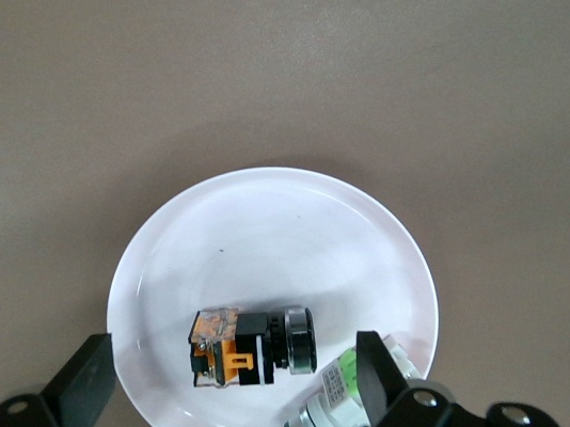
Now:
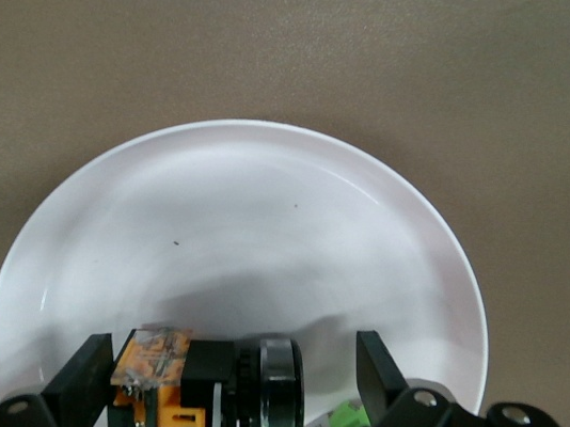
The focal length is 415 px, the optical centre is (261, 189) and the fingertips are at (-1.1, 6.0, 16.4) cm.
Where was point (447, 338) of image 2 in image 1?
[411, 294]
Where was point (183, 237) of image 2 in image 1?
[225, 246]
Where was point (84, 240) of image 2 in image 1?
[160, 255]
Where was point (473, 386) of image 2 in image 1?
[431, 326]
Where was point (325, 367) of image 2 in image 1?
[330, 325]
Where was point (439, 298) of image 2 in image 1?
[403, 269]
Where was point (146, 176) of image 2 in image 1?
[197, 209]
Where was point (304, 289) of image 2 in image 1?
[311, 272]
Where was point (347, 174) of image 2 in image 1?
[331, 193]
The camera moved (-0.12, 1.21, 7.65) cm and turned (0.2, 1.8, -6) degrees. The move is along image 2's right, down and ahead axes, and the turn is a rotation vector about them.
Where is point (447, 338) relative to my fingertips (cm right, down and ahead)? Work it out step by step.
Same point in image 1: (411, 294)
Lens distortion: small
Without the rotation = (411, 294) rotated by (-0.2, -1.8, 6) degrees = (385, 309)
Disparity in x = 385 - 447 = -62 px
Pixels from centre = 385 - 261 = 124 px
Depth = (focal length · move right - pixels from centre · move ahead) / disparity = (415 · (-0.12) - 124 · 7.65) / (-62) = (-49.8 - 948.6) / (-62) = -998.4 / (-62) = 16.1 cm
Right of the camera = (x - centre x) · depth / focal length = (447 - 261) · 16.1 / 415 = 7.2 cm
Down from the camera = (y - centre y) · depth / focal length = (338 - 189) · 16.1 / 415 = 5.8 cm
Offset = (right, down, depth) - fingertips = (7.2, 5.8, 16.1) - (-1.1, 6.0, 16.4) = (8.3, -0.2, -0.3) cm
Between the fingers? no
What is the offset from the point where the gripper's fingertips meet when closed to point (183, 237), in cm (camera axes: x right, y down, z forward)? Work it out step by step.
Same point in image 1: (225, 246)
Lens distortion: small
Without the rotation = (225, 246) rotated by (-0.2, -1.8, 6) degrees = (206, 243)
Disparity in x = 206 - 183 = 23 px
Pixels from centre = 206 - 261 = -55 px
Depth = (focal length · move right - pixels from centre · move ahead) / disparity = (415 · (-0.12) - (-55) · 7.65) / 23 = (-49.8 - (-420.75)) / 23 = 370.95 / 23 = 16.1 cm
Right of the camera = (x - centre x) · depth / focal length = (183 - 261) · 16.1 / 415 = -3.0 cm
Down from the camera = (y - centre y) · depth / focal length = (237 - 189) · 16.1 / 415 = 1.9 cm
Offset = (right, down, depth) - fingertips = (-3.0, 1.9, 16.1) - (-1.1, 6.0, 16.4) = (-1.9, -4.1, -0.3) cm
Between the fingers? no
